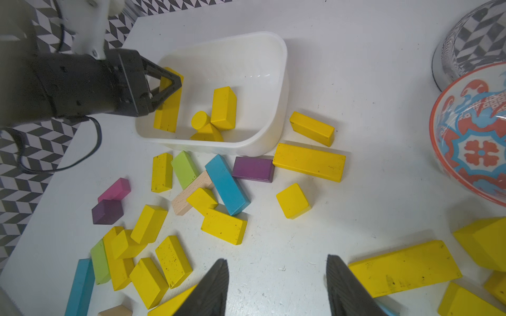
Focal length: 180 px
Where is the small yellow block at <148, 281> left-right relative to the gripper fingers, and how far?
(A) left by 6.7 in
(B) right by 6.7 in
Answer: (A)
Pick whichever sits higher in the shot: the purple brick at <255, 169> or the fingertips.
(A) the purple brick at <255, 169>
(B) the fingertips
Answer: (A)
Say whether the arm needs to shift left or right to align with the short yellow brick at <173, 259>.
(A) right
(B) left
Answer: (B)
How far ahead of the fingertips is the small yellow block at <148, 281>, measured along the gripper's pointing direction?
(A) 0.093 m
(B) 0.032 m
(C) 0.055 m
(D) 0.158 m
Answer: (A)
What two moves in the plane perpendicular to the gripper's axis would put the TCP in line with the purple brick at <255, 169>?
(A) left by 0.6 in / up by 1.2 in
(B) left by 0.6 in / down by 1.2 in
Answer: (B)
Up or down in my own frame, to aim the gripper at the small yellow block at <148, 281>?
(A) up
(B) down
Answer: (B)
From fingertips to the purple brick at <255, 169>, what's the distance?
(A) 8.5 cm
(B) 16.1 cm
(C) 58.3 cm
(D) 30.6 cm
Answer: (B)
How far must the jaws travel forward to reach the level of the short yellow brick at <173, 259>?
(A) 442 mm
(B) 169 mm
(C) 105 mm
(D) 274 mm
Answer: (C)
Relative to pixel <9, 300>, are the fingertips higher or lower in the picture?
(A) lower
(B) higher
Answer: (B)
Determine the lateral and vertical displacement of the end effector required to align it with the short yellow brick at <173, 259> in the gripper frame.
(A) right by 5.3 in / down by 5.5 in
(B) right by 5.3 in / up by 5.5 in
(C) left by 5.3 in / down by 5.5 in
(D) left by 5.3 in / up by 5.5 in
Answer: (C)
